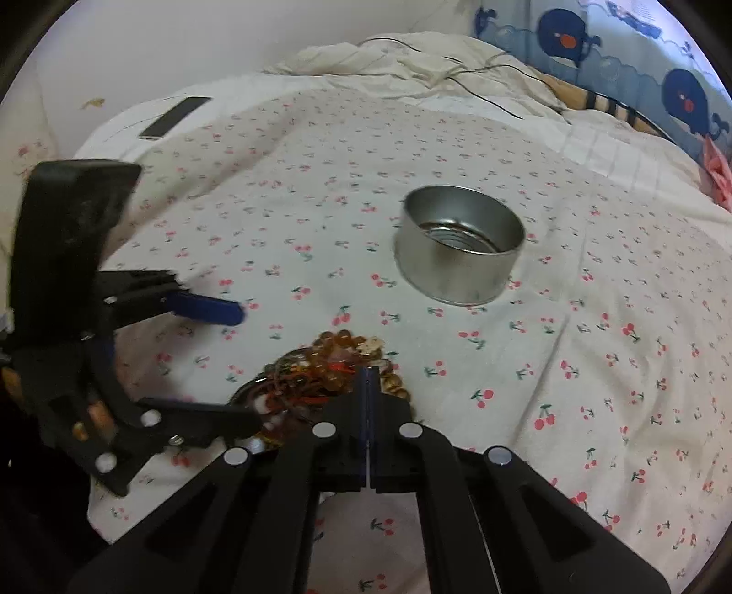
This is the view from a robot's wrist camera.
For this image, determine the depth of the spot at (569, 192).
0.287 m

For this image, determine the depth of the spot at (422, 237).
0.180 m

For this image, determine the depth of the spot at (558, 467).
0.114 m

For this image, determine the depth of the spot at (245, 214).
0.302 m

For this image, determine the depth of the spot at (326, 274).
0.226 m

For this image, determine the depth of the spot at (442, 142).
0.379 m

